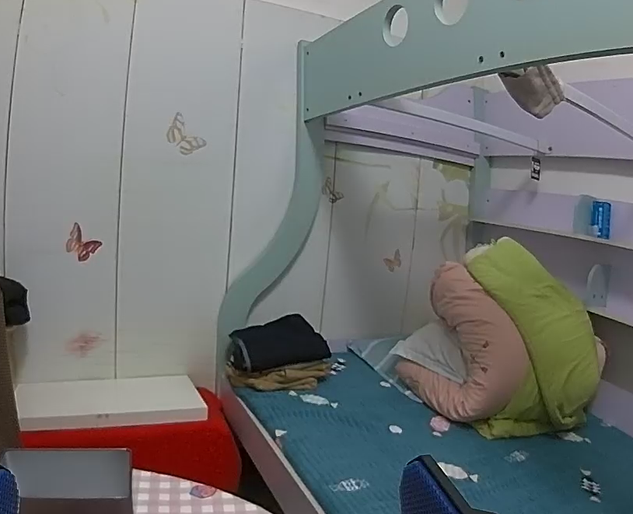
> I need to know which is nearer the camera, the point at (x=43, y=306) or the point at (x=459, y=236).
the point at (x=43, y=306)
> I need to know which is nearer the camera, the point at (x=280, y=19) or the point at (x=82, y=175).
the point at (x=82, y=175)
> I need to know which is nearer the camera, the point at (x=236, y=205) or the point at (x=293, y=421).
the point at (x=293, y=421)
